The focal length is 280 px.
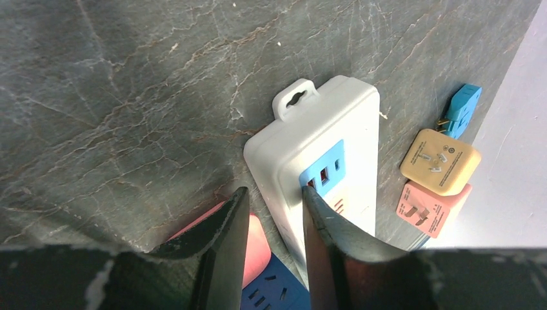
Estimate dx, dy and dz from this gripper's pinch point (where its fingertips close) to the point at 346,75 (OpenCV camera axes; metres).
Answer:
(0.045, -0.069, 0.026)

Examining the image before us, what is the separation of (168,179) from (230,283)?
0.057 metres

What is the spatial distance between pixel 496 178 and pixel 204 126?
62.7cm

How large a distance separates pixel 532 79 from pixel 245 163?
53.6 cm

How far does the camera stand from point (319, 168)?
14.6cm

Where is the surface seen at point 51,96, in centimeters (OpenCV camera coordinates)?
(-7.0, -1.8, 8.6)

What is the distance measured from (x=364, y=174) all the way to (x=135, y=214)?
0.446ft

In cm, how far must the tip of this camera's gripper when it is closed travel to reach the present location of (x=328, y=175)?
3.2

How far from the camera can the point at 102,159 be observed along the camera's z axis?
10.4 cm

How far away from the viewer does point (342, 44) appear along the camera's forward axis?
15.9 centimetres

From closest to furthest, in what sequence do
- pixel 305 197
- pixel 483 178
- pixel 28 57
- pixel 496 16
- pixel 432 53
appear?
pixel 28 57
pixel 305 197
pixel 432 53
pixel 496 16
pixel 483 178

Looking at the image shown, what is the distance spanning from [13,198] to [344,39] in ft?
0.538

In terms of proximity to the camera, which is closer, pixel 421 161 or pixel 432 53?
pixel 432 53

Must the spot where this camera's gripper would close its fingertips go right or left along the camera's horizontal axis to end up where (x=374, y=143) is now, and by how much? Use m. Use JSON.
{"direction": "right", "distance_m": 0.062}

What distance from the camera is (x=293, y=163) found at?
0.433 feet

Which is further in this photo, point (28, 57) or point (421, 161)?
point (421, 161)

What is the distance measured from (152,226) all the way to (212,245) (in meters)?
0.074

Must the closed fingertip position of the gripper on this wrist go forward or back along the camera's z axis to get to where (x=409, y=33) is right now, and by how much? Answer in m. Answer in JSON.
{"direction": "forward", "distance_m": 0.052}

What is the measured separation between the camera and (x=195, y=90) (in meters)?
0.115

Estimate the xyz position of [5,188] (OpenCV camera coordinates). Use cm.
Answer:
(-8.7, 1.0, 8.9)

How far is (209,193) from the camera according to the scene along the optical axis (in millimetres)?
147

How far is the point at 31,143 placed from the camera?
0.088 metres

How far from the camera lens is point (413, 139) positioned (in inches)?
11.89

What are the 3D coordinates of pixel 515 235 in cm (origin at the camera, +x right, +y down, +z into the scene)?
(48.0, 16.1, 55.9)

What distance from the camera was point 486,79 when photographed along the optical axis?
0.381 meters

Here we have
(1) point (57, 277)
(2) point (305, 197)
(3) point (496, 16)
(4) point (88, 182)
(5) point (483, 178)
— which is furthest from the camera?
(5) point (483, 178)

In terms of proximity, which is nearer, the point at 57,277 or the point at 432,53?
the point at 57,277
